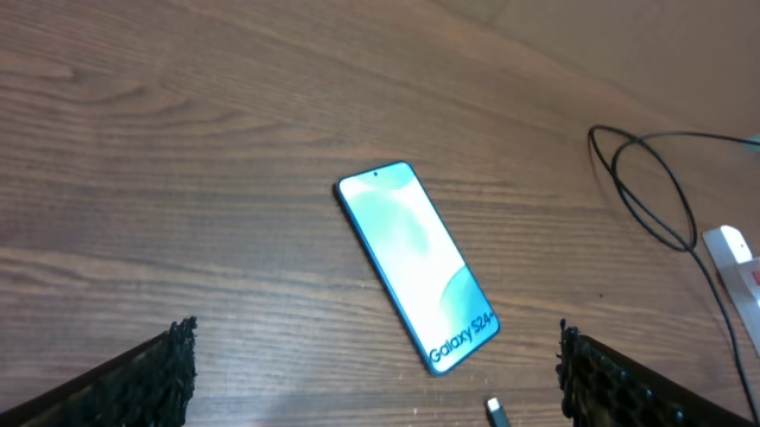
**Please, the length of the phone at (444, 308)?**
about 15.7 cm

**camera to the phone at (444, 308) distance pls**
about 28.6 cm

